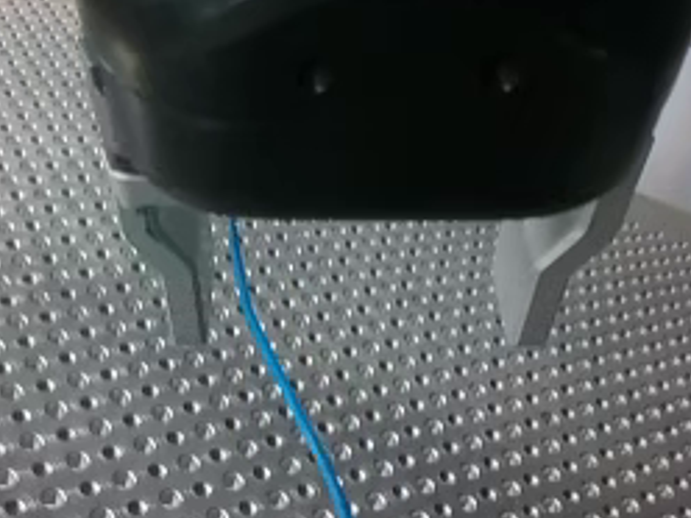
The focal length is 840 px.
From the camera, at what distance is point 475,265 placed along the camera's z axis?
1.815 feet

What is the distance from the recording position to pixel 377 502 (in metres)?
0.369

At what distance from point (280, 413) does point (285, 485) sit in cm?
4.5

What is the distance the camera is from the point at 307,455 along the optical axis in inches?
14.69

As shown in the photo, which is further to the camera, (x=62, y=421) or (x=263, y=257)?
(x=263, y=257)

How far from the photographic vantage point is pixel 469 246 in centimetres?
57.3

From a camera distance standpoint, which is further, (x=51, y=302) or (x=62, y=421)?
(x=51, y=302)

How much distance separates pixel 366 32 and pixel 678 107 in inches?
43.68

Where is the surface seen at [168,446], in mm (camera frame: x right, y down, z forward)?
(-74, 79, 350)

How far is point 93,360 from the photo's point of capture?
1.235ft

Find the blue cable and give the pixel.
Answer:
[293,407]

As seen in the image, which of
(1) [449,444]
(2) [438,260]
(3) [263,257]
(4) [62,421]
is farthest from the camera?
(2) [438,260]

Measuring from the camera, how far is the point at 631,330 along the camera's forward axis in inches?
21.69

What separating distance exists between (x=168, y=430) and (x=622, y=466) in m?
0.232

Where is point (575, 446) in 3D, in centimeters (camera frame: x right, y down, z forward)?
(11.6, 9.5, 43.8)

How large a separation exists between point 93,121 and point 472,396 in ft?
0.977

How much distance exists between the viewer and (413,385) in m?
0.435

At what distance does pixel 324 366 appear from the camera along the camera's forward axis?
0.425m
